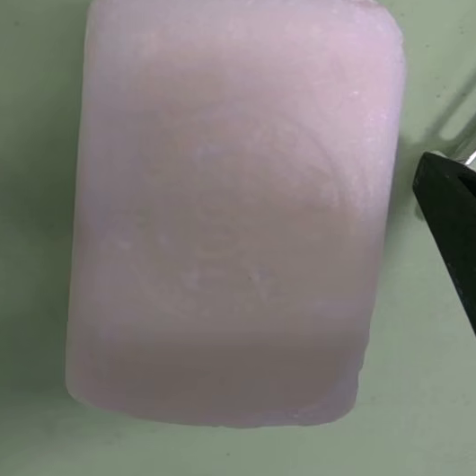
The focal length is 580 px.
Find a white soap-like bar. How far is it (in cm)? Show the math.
Location: (231, 198)
Opposite edges: (76, 192), (387, 213)
Size in the image = sqrt((387 - 76)**2 + (213 - 192)**2) = 312 px
Real size ~ 6.0 cm
Distance = focal length * real size / size in the image = 580 * 6.0 / 312 = 11.2 cm
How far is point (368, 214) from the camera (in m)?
0.111
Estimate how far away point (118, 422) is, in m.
0.143
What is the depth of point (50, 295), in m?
0.140
